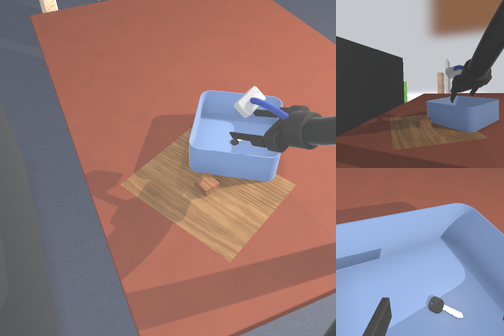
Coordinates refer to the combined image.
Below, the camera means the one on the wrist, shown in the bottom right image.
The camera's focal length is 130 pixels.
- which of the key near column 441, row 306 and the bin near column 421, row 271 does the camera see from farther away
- the bin
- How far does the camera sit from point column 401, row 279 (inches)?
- about 7.8 in
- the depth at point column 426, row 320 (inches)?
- about 6.7 in
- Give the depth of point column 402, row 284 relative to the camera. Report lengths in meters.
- about 0.193 m
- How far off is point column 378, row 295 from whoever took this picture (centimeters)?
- about 17.9 cm
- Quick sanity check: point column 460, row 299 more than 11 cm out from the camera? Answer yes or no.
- yes
